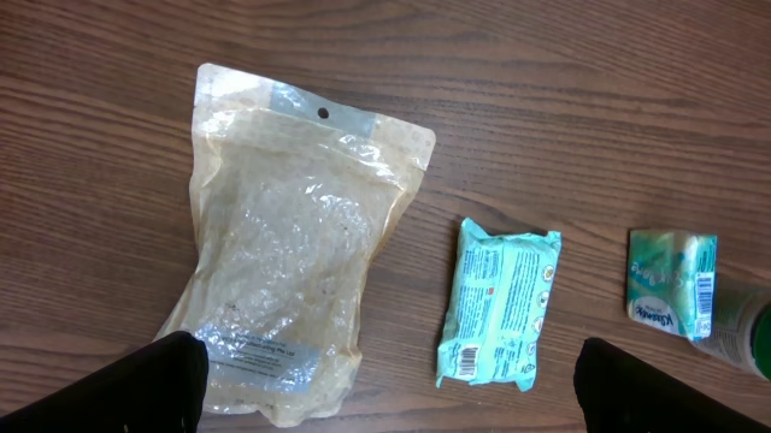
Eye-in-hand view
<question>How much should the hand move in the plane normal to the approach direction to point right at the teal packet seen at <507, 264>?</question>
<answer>3.4 inches to the right; 3.2 inches down</answer>
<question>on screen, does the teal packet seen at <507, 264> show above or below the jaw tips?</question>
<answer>Above</answer>
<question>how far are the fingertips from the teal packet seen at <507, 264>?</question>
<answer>Approx. 8.0 inches</answer>
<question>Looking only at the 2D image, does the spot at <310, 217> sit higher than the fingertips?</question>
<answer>Yes</answer>
